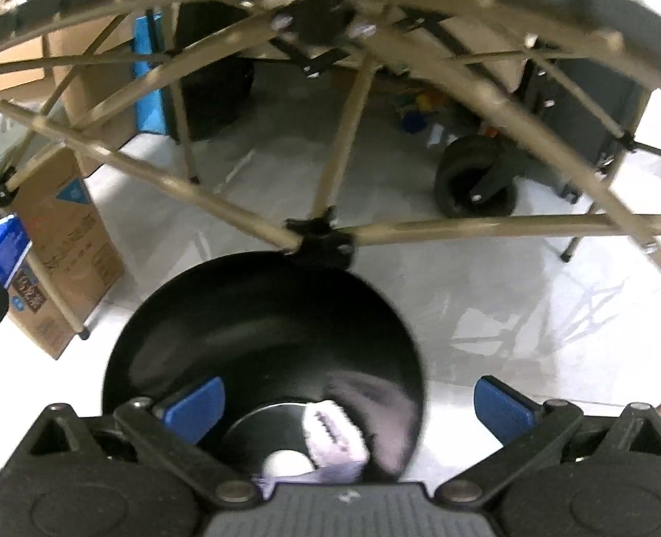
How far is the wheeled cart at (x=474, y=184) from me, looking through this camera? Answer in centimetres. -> Maybe 69.2 centimetres.
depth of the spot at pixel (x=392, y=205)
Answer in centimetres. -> 77.7 centimetres from the camera.
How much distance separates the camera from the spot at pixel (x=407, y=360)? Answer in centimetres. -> 24.9 centimetres.
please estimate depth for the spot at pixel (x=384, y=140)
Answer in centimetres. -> 95.5 centimetres or so.
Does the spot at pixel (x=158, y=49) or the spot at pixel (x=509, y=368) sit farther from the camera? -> It would be the spot at pixel (x=158, y=49).
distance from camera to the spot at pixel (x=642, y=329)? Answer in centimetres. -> About 57.7 centimetres.
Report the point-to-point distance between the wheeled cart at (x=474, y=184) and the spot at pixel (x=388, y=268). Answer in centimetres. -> Looks like 24.1 centimetres.
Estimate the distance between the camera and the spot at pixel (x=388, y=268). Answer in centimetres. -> Roughly 66.2 centimetres from the viewpoint.
